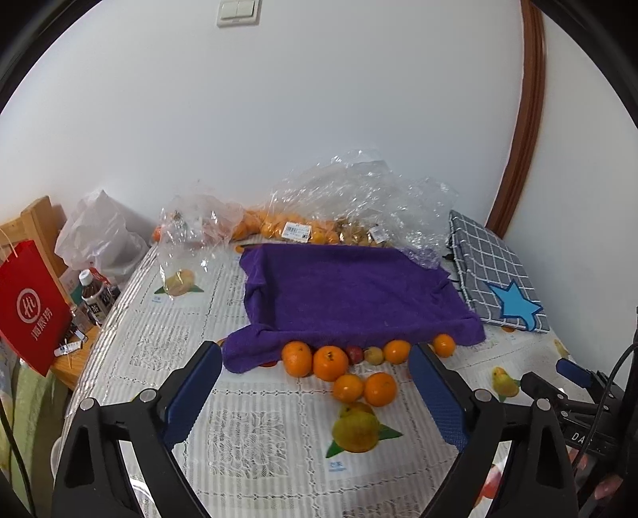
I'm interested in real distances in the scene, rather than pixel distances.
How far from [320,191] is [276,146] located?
0.144 meters

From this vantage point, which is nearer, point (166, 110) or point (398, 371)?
point (398, 371)

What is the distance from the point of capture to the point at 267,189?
0.545 meters

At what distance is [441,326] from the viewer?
1.022ft

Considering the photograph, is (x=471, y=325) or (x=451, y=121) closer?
(x=471, y=325)

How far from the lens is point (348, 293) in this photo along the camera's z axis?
39.7 cm

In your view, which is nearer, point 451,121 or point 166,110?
point 166,110

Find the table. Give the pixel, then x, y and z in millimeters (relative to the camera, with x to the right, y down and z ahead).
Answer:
(247,430), at (-69, 158, 208)

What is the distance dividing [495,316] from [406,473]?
322 millimetres

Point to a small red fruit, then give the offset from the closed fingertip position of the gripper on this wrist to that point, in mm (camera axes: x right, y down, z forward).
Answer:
[354,352], offset (48, 58, 157)

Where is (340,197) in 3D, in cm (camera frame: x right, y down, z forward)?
(5.7, -18.0, 53.1)

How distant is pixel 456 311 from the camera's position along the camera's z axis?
0.358 m

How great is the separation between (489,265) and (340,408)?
0.477m

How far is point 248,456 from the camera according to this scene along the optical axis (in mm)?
185

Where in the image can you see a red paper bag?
(30, 307)

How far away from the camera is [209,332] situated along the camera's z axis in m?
0.304

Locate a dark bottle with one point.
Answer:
[94,295]

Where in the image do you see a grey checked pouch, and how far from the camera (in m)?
[495, 271], 0.463 m

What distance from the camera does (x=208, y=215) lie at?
0.427 meters

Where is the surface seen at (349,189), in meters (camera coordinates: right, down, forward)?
(0.078, -0.198, 0.527)

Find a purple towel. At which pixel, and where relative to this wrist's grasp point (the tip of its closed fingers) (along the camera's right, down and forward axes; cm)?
[351,295], offset (6.0, -0.5, 26.6)

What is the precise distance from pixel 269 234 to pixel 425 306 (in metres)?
0.346

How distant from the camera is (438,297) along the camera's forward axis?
0.398m
